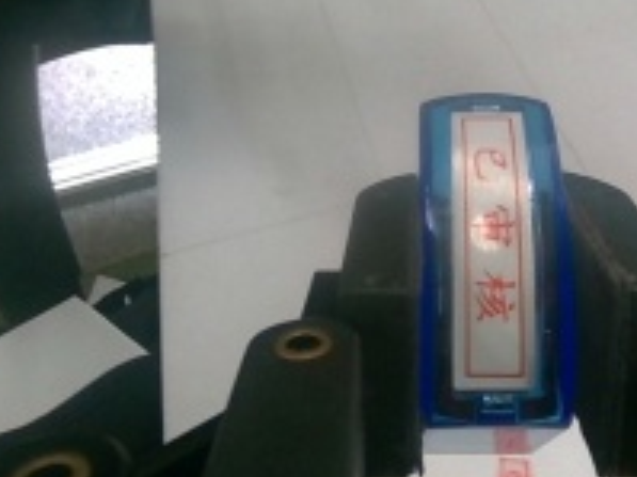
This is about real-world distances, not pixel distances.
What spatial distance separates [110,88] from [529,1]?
137.8 centimetres

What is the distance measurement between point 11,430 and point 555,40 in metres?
0.329

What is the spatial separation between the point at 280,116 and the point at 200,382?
0.153 meters

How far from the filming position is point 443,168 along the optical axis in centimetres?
9.5

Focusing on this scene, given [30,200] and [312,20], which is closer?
[312,20]

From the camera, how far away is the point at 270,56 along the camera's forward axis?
1.348 ft

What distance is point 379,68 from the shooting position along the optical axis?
38.6 cm

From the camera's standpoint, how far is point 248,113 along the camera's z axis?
383 mm

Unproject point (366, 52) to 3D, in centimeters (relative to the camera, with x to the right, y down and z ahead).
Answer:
(2.8, -10.7, 39.6)

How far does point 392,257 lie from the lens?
0.083 metres

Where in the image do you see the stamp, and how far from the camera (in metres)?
(494, 257), 0.089 metres

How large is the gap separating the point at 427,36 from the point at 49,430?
0.903ft

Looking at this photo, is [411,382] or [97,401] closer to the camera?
[411,382]

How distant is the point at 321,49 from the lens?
1.334 ft

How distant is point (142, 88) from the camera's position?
161.0 centimetres

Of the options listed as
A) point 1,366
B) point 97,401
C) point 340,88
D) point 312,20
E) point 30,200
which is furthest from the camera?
point 30,200

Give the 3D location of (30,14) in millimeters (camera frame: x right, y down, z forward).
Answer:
(-146, -116, 375)

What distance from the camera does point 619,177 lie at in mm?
304
